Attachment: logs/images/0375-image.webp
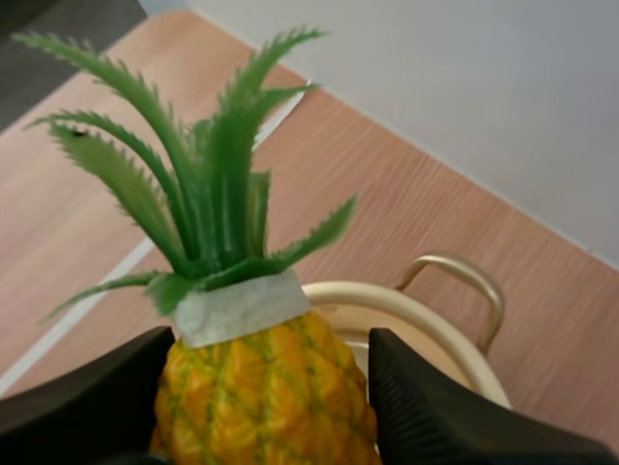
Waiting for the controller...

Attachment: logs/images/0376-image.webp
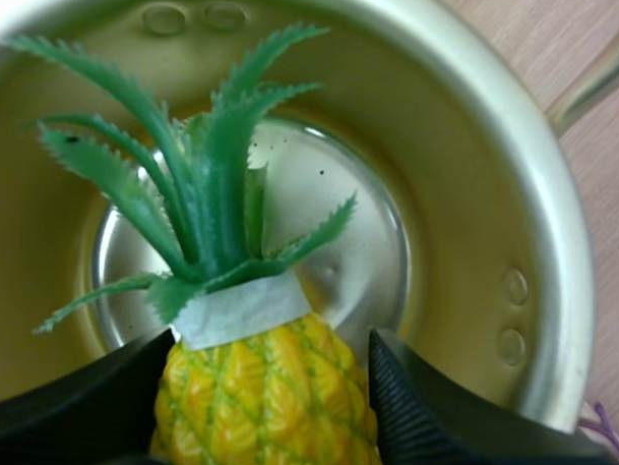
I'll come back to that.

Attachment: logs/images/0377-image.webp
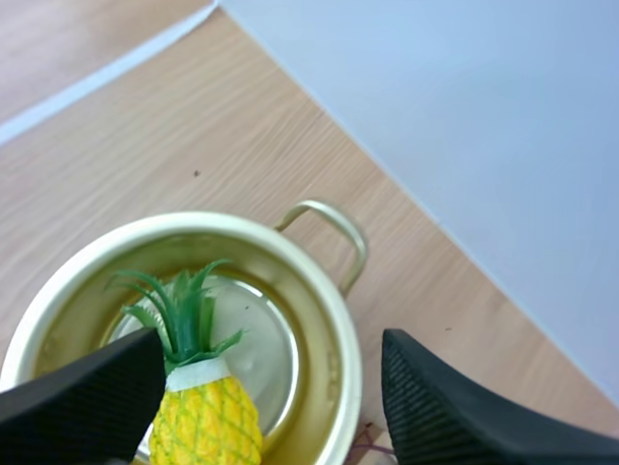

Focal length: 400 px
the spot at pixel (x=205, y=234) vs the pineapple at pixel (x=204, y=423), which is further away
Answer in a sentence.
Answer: I think the spot at pixel (x=205, y=234).
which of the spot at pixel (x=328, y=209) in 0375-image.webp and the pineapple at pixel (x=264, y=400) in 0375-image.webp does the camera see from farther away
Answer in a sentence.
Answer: The farther one is the spot at pixel (x=328, y=209) in 0375-image.webp.
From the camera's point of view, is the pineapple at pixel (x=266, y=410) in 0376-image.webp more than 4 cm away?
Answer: yes
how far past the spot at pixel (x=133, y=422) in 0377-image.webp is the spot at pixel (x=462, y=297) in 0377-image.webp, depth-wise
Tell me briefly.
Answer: 21.1 cm, approximately.
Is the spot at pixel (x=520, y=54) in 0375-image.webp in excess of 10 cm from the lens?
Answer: yes
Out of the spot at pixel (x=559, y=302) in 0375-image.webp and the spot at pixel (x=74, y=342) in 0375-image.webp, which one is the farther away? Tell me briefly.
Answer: The spot at pixel (x=74, y=342) in 0375-image.webp, I'd say.
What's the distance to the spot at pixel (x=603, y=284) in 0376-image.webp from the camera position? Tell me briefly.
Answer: About 16.1 cm from the camera.
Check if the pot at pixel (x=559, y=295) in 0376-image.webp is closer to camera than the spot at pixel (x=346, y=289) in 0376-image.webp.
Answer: yes
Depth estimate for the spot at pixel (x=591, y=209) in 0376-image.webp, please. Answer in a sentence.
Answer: The depth is 16.0 cm.
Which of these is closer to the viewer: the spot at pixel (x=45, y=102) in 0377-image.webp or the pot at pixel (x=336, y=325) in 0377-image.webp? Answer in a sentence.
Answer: The nearer one is the pot at pixel (x=336, y=325) in 0377-image.webp.
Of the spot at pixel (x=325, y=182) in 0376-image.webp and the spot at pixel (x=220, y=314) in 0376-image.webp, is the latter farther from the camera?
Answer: no
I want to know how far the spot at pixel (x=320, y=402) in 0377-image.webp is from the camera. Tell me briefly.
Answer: Somewhere near 21.5 cm.
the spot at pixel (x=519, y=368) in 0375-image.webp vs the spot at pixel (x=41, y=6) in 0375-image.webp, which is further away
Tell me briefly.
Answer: the spot at pixel (x=41, y=6) in 0375-image.webp
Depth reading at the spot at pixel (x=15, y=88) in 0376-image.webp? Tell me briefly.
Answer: Close to 9.1 cm.
